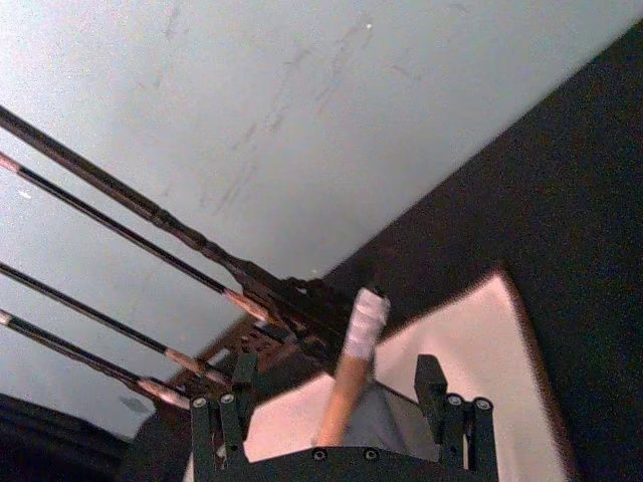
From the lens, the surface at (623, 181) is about 23 cm away.
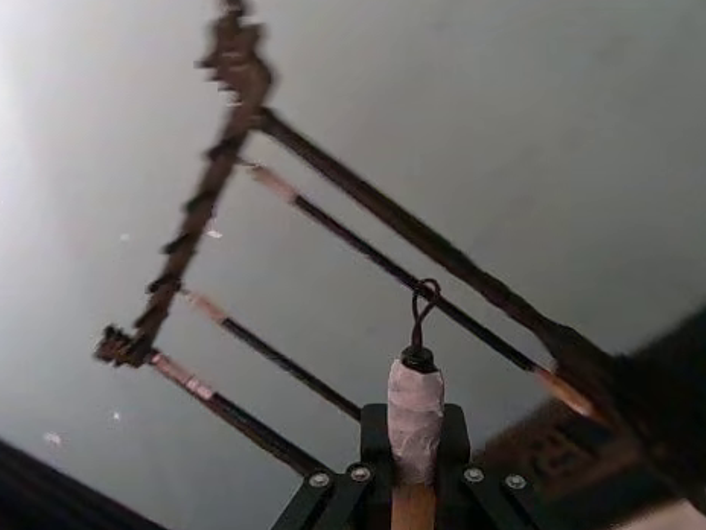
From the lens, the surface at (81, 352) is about 80 cm away.
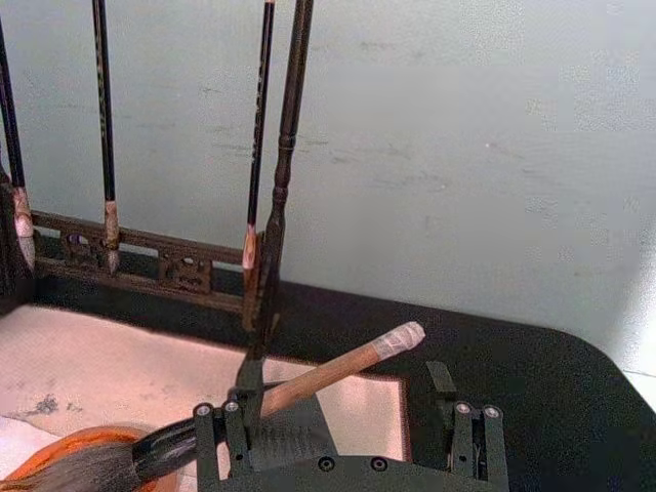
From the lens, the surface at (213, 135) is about 47 cm away.
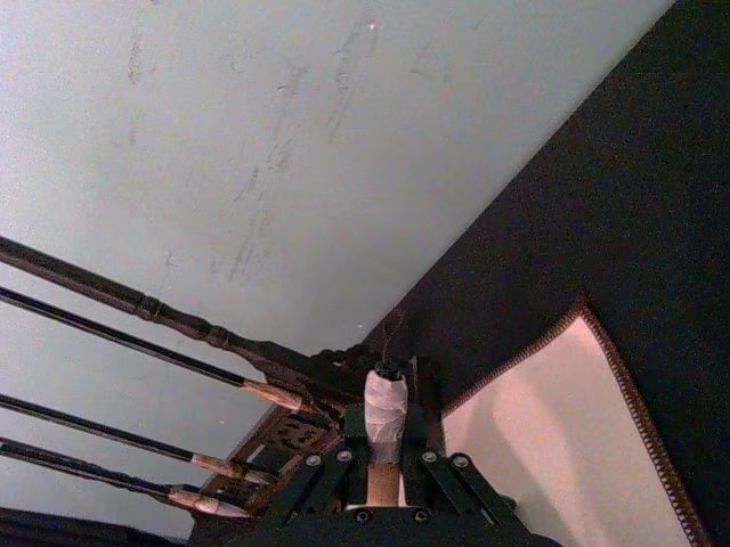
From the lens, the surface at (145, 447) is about 33 cm away.
